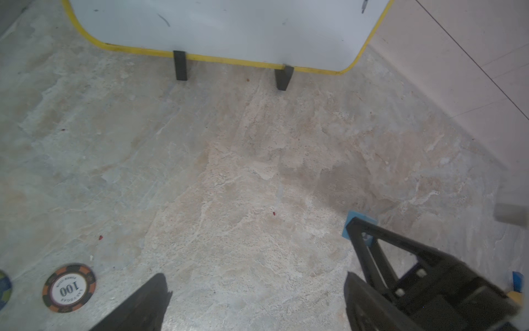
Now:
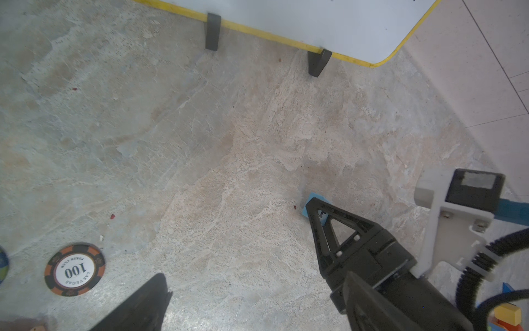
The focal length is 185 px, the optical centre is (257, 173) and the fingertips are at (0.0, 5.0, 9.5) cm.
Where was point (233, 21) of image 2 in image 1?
[197, 53]
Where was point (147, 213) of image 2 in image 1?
[132, 231]
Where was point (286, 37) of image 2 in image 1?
[248, 60]
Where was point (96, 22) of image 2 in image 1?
[79, 71]
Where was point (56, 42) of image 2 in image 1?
[46, 93]
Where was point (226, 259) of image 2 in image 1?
[209, 269]
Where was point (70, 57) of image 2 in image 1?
[58, 103]
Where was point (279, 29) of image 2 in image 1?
[241, 55]
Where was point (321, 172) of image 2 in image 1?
[298, 177]
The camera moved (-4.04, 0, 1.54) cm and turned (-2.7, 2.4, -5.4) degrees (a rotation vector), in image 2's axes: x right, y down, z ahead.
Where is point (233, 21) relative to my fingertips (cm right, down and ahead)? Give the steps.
In image 1: (197, 53)
Lens distortion: small
Corrected for the turn = (197, 53) rotated by (2.7, -2.4, 5.4) degrees = (199, 33)
Shift in x = 199 - 233 = -34 px
Pixels from centre = 199 - 257 = -58 px
Depth = (focal length * move right - pixels from centre * move ahead) / shift = (185 * (-4.04) - (-58) * 1.54) / (-34) = (-747.4 - (-89.32)) / (-34) = -658.08 / (-34) = 19.4 cm
Right of the camera ≈ -2.4 cm
Down from the camera ≈ -15.0 cm
From the fingertips = (right, down, depth) - fingertips = (-2.4, -15.0, 19.4) - (0.0, 5.0, 9.5) = (-2.4, -20.0, 9.9) cm
Between the fingers? no
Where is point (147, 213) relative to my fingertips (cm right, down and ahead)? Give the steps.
In image 1: (132, 231)
Lens distortion: small
Corrected for the turn = (132, 231) rotated by (2.7, -2.4, 5.4) degrees = (117, 211)
Shift in x = 117 - 147 = -30 px
Pixels from centre = 117 - 257 = -140 px
Depth = (focal length * move right - pixels from centre * move ahead) / shift = (185 * (-4.04) - (-140) * 1.54) / (-30) = (-747.4 - (-215.6)) / (-30) = -531.8 / (-30) = 17.7 cm
Right of the camera ≈ -10.5 cm
Down from the camera ≈ 3.5 cm
From the fingertips = (right, down, depth) - fingertips = (-10.5, 3.5, 17.7) - (0.0, 5.0, 9.5) = (-10.5, -1.5, 8.2) cm
Between the fingers? no
